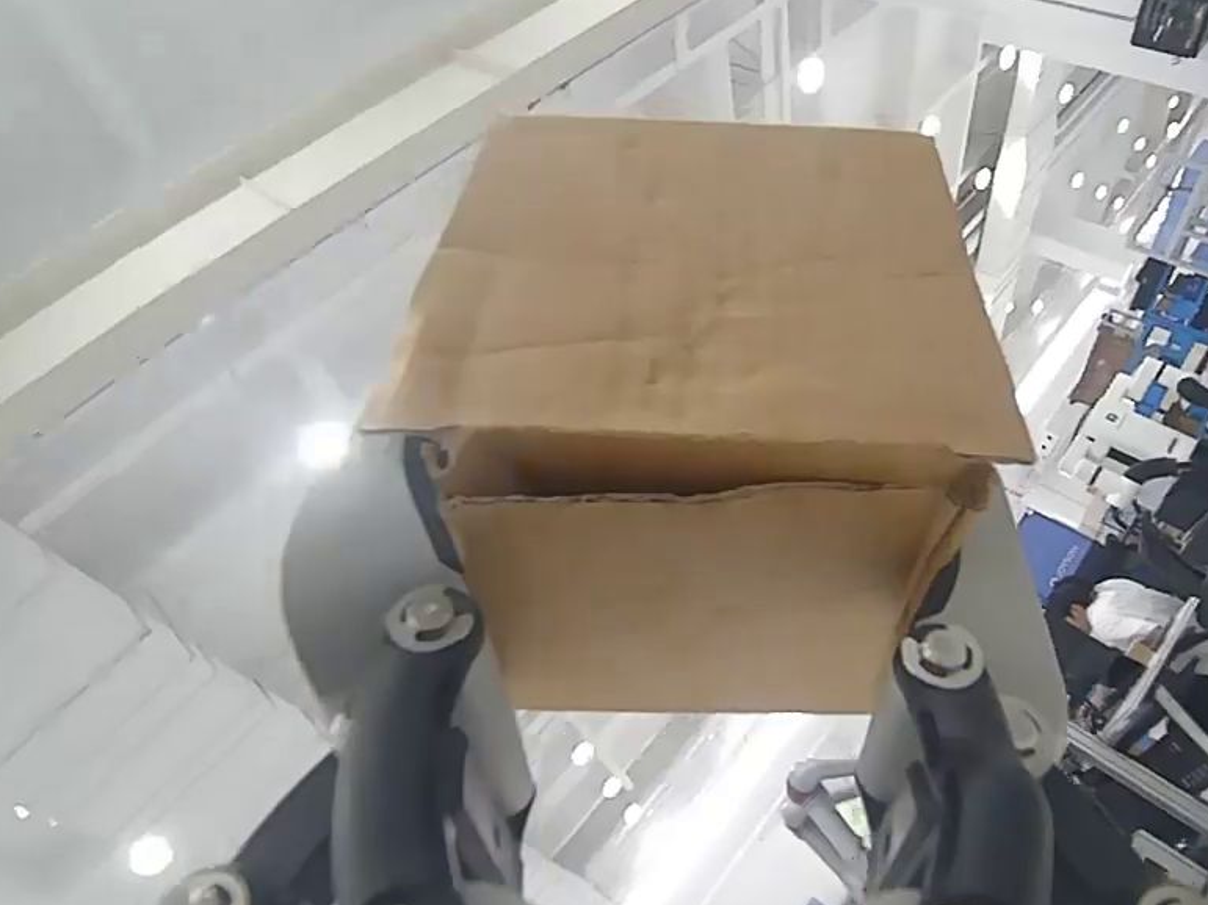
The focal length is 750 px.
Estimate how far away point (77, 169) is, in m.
4.37
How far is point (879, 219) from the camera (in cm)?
12.0
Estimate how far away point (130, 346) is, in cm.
471.2
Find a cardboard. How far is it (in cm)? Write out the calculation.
Position in the image: (712, 370)
Edges: (370, 408), (1024, 425)
Size in the image = √((1024 − 370)² + (425 − 408)²) = 654 px
True size ≈ 8.6 cm
Distance from the camera = focal length × true size / size in the image = 750 × 8.6 / 654 = 9.9 cm
